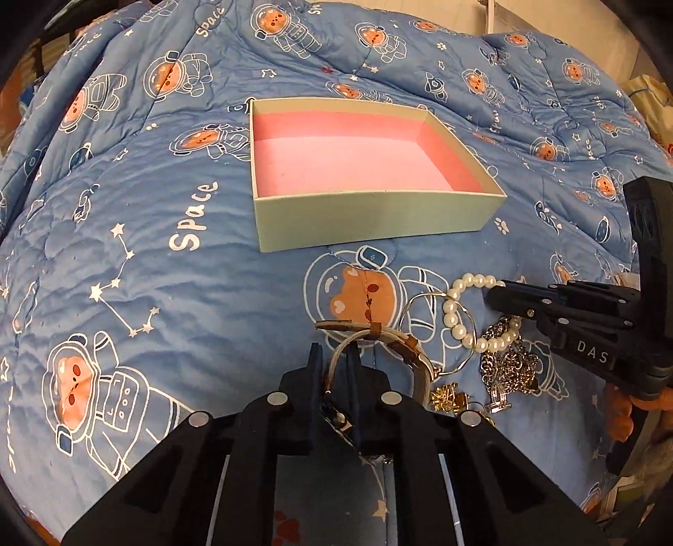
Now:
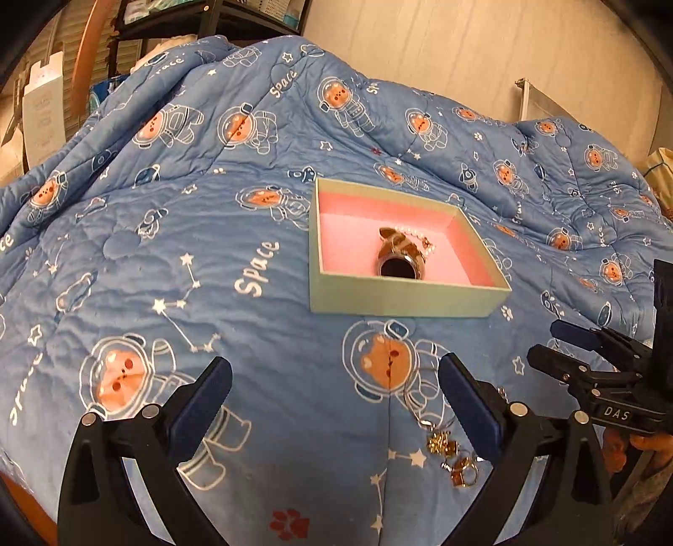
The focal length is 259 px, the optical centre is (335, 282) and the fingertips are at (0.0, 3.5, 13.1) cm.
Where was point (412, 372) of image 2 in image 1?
[398, 310]
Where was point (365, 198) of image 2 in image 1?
[315, 114]
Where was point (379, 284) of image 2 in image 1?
[338, 202]
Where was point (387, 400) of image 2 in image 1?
[370, 351]
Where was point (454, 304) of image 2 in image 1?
[438, 215]
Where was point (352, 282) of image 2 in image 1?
[303, 204]
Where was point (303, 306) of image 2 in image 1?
[251, 248]
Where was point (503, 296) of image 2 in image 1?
[496, 203]
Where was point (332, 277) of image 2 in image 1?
[275, 202]
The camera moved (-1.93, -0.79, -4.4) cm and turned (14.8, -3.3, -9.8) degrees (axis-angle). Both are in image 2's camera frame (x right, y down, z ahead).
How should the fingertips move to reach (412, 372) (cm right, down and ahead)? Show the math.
In image 1: (398, 310)
Lens distortion: too large to triangulate
Depth ~ 18.9 cm
Right of the camera ~ 6.0 cm
Down from the camera ~ 7.1 cm
From the fingertips = (right, down, depth) - fingertips = (6.0, 7.1, 18.9) - (0.0, 3.5, 13.1) = (6.0, 3.6, 5.8) cm
Between the fingers? no
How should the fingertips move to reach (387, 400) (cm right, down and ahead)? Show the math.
In image 1: (370, 351)
Lens distortion: too large to triangulate
Depth ~ 16.7 cm
Right of the camera ~ 3.6 cm
Down from the camera ~ 8.3 cm
From the fingertips = (right, down, depth) - fingertips = (3.6, 8.3, 16.7) - (0.0, 3.5, 13.1) = (3.6, 4.8, 3.6) cm
Between the fingers? no
